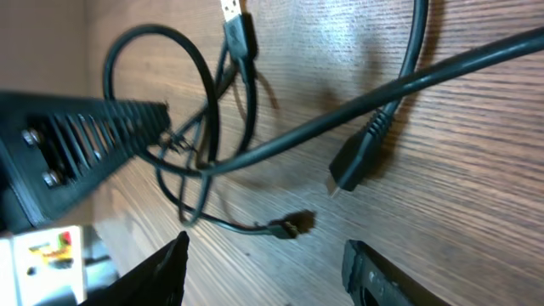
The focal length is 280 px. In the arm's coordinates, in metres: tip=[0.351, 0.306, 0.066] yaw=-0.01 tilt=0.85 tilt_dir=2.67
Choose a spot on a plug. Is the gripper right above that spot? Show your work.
Plug: at (354, 162)
Going straight down, the gripper lands at: (372, 208)
Error right in the image ≈ -0.003 m
Error up in the image ≈ 0.026 m
Image right, in the arm's axes = (cos(yaw), sin(yaw)) = (cos(-0.01), sin(-0.01)) = (1.000, -0.010)
Image up, in the arm's axes = (-sin(yaw), cos(yaw)) = (0.010, 1.000)
Move = error right × image right + error up × image up = -0.003 × (1.000, -0.010) + 0.026 × (0.010, 1.000) = (-0.003, 0.026) m
Goal = tip + move = (0.351, 0.306) + (-0.003, 0.026) = (0.348, 0.332) m
Distance to move = √((-0.003)² + 0.026²) = 0.026 m
Lined up (within 0.02 m)? 0.026 ≥ 0.02, so no
